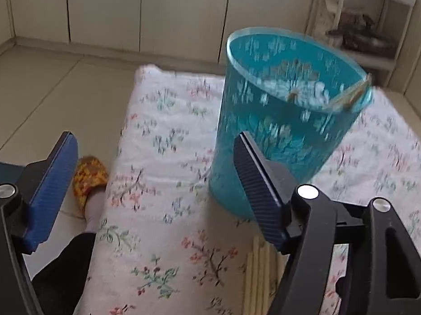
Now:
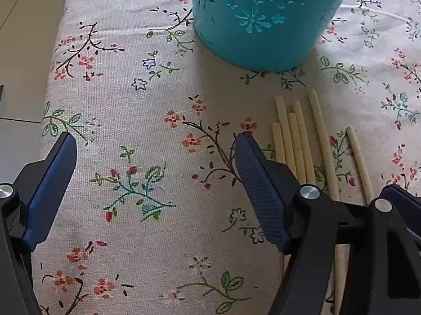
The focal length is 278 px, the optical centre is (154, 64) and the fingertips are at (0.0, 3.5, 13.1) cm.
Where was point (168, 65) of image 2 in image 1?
[188, 208]
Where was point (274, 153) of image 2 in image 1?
[245, 271]
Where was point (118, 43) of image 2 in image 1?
[157, 188]
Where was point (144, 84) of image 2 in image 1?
[171, 219]
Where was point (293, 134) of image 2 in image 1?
[260, 260]
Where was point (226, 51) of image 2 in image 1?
[227, 203]
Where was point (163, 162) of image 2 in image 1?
[176, 267]
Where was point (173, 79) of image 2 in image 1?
[190, 218]
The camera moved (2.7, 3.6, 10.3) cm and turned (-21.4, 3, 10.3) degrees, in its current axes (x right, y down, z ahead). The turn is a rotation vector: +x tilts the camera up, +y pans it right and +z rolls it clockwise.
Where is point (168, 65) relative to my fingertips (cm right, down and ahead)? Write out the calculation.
Match in image 1: (188, 208)
Lens distortion: too large to triangulate
Depth ~ 18.4 cm
Right of the camera = (x - centre x) * depth / focal length = (168 - 154) * 18.4 / 278 = 0.9 cm
Down from the camera = (y - centre y) * depth / focal length = (65 - 64) * 18.4 / 278 = 0.1 cm
Offset = (right, down, depth) - fingertips = (0.9, 0.1, 18.4) - (0.0, 3.5, 13.1) = (0.9, -3.4, 5.3) cm
Between the fingers? no
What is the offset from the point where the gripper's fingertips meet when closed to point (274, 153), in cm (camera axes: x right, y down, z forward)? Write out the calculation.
Match in image 1: (245, 271)
Lens distortion: too large to triangulate
Depth ~ 14.1 cm
Right of the camera ~ 6.8 cm
Down from the camera ~ 5.0 cm
Offset = (right, down, depth) - fingertips = (6.8, 5.0, 14.1) - (0.0, 3.5, 13.1) = (6.8, 1.5, 1.0) cm
Between the fingers? no
